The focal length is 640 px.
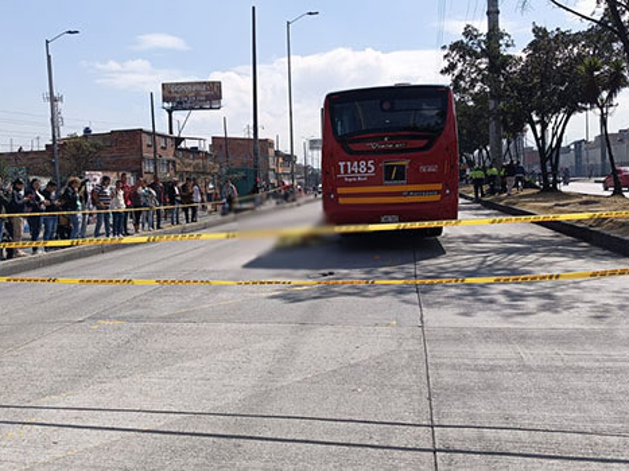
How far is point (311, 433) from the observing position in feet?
11.7

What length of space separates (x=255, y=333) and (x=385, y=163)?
361 cm

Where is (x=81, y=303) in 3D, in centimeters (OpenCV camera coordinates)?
(-282, 82, 762)

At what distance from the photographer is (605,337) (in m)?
5.52

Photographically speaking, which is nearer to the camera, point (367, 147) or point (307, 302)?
point (307, 302)

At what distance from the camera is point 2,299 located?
831cm

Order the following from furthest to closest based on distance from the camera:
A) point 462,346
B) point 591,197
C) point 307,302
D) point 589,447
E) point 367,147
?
point 591,197, point 367,147, point 307,302, point 462,346, point 589,447

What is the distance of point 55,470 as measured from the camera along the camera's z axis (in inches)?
124

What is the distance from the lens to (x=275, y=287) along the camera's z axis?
27.1 ft

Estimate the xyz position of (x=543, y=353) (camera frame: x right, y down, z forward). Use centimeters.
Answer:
(177, 91, 504)

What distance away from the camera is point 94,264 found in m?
12.4

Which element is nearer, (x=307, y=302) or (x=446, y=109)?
(x=307, y=302)

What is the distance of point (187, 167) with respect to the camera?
60.7m

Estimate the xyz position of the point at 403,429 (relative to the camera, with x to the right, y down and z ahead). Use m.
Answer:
(0.49, 1.08, 3.59)

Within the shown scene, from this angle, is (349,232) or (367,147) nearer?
(349,232)

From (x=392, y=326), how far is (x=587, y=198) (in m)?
20.7

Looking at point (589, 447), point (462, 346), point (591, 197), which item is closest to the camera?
point (589, 447)

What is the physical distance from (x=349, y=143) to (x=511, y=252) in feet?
12.6

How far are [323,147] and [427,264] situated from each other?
8.69 feet

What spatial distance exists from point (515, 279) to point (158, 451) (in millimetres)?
3370

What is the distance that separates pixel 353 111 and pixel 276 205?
25.7ft

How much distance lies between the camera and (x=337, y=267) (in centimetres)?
972

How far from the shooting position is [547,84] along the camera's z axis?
28.8 metres
